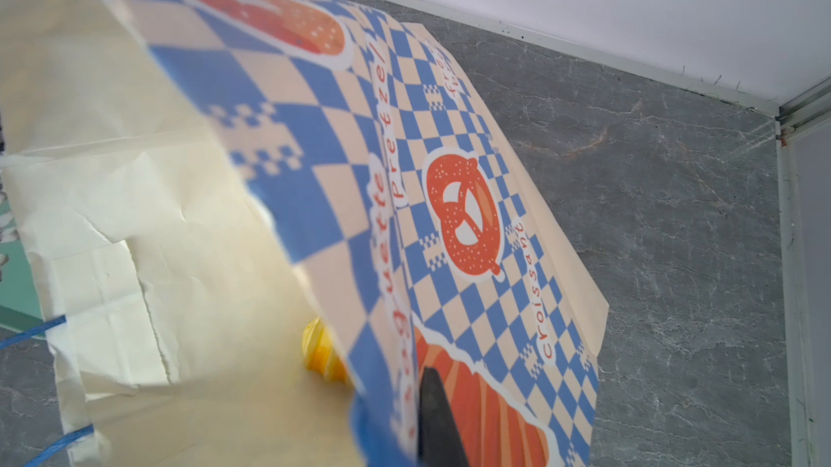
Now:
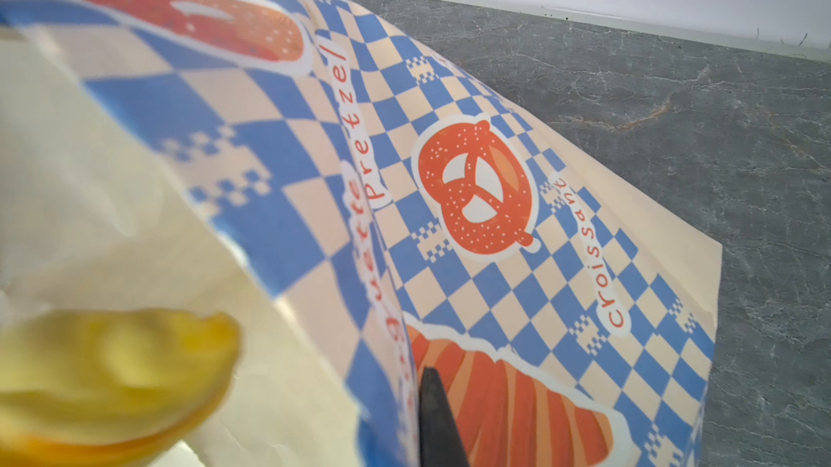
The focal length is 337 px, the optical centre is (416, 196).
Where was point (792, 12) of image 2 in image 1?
[711, 57]
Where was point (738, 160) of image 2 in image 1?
[657, 191]
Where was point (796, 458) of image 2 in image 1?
[677, 447]
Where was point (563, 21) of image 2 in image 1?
[518, 41]
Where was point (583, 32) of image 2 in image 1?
[536, 55]
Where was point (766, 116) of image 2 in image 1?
[683, 151]
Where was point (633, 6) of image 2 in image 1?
[582, 33]
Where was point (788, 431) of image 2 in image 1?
[673, 426]
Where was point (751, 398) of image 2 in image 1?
[649, 400]
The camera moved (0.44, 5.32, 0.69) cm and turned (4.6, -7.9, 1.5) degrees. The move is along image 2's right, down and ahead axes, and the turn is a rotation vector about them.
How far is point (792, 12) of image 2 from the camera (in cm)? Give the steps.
In image 1: (711, 57)
Lens distortion: small, but non-square pixels can throw off triangulation
Depth ≈ 40.3 cm
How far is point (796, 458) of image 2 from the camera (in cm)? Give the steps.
In image 1: (677, 447)
Lens distortion: small, but non-square pixels can throw off triangulation
Depth ≈ 26.1 cm
